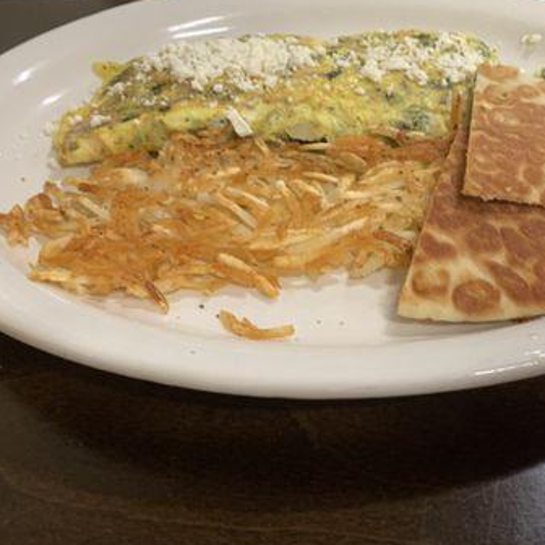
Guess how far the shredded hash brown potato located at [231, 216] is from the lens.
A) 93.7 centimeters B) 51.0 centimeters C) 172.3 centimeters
B
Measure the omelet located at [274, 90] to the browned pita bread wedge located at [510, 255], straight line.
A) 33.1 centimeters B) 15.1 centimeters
B
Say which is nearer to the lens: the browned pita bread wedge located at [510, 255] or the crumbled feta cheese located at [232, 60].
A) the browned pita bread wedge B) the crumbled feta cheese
A
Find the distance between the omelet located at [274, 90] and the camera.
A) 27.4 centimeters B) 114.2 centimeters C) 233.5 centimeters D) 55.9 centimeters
D
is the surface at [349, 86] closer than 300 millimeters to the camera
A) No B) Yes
A
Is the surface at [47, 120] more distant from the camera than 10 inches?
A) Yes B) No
A
